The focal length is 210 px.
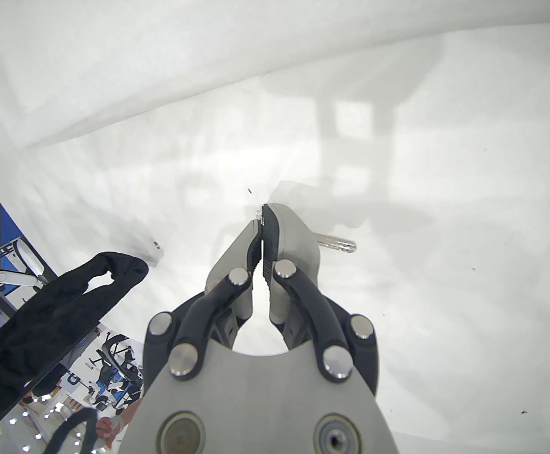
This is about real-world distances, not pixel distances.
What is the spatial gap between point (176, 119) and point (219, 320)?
4.53 inches

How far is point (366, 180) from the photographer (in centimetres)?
9.9

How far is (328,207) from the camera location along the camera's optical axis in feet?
0.38

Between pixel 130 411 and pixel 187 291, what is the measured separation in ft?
3.10

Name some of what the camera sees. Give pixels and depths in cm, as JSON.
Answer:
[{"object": "key", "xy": [337, 244], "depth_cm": 12.5}]

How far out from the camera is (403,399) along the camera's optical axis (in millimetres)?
188

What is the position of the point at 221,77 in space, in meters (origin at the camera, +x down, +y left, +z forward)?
(-0.070, 0.023, 0.098)

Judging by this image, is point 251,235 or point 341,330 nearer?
point 341,330

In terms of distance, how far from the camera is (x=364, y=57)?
7.5cm

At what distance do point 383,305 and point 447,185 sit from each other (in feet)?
0.29

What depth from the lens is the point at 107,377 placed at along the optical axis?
361.9cm

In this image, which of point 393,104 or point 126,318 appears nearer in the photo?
point 393,104

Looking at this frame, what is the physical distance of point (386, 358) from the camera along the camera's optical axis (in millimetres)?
164

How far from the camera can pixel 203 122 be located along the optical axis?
0.12m

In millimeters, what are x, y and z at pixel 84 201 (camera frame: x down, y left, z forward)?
(-19, 203, 218)

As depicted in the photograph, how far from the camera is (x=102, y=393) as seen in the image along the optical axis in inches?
159.25

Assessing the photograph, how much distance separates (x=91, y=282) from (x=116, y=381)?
604.9 centimetres

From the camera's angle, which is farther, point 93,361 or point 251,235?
point 93,361
